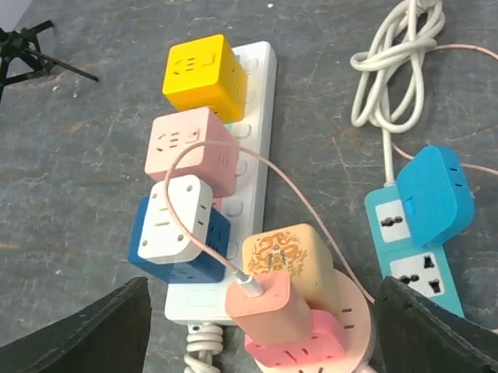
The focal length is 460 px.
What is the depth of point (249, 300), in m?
0.27
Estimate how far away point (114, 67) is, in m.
0.61
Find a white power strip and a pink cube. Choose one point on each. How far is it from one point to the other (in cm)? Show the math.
White power strip: pixel (196, 300), depth ~ 39.8 cm
Pink cube: pixel (192, 126), depth ~ 39.4 cm
Gap in the image plane ~ 15.1 cm
Depth gap = 39.8 - 39.4 = 0.4 cm
Straight-line distance = sqrt(gap in the image plane**2 + depth gap**2) = sqrt(15.1**2 + 0.4**2) = 15.1 cm
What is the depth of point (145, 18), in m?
0.63
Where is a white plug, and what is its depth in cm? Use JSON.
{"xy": [165, 245], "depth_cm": 33.1}
